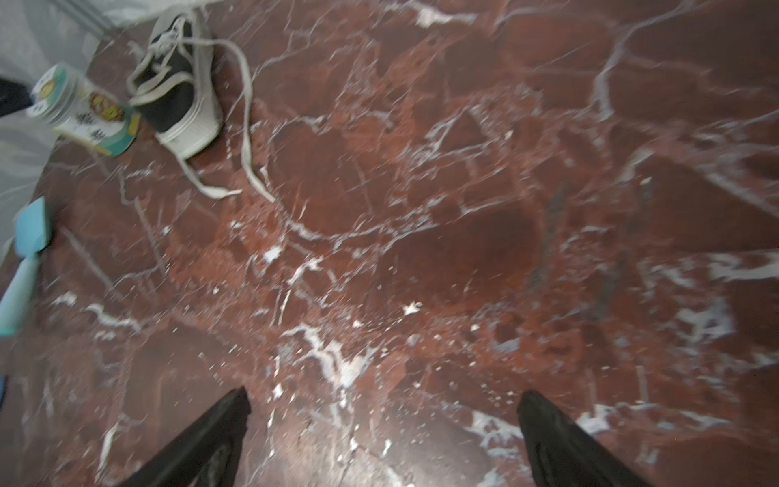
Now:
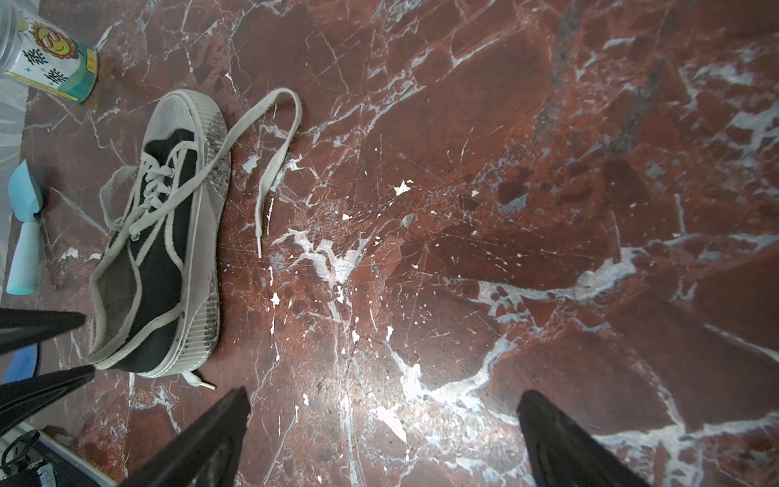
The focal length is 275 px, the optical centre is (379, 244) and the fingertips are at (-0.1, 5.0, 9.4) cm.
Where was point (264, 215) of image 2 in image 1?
[279, 305]
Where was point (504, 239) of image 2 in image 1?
[497, 375]
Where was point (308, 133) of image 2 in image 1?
[331, 239]
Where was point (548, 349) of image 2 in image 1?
out of view
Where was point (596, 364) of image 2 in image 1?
out of view
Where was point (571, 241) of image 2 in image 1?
[554, 389]
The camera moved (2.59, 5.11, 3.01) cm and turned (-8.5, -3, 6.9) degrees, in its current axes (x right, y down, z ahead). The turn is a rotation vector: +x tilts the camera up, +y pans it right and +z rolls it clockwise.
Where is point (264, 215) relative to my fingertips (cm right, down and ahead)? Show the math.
Match in image 1: (279, 305)
Lens distortion: small, but non-square pixels can throw off triangulation
Estimated depth ≈ 25.5 cm
Right of the camera ≈ -10.6 cm
Down from the camera ≈ -2.5 cm
Offset = (right, down, depth) - fingertips = (-10.6, -2.5, 25.5) - (-0.1, 5.0, 9.4) = (-10.5, -7.5, 16.1) cm
Would closing now pinch that exact spot? no
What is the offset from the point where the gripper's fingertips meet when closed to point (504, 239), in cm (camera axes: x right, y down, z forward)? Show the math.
Match in image 1: (497, 375)
Lens distortion: small, but non-square pixels can throw off triangulation
Estimated depth ≈ 17.7 cm
Right of the camera = (x - centre x) · depth / focal length = (504 - 379) · 17.7 / 275 = 8.0 cm
Down from the camera = (y - centre y) · depth / focal length = (239 - 244) · 17.7 / 275 = -0.3 cm
Offset = (right, down, depth) - fingertips = (8.0, -0.3, 17.7) - (-0.1, 5.0, 9.4) = (8.1, -5.3, 8.3) cm
Would closing now pinch that exact spot? no
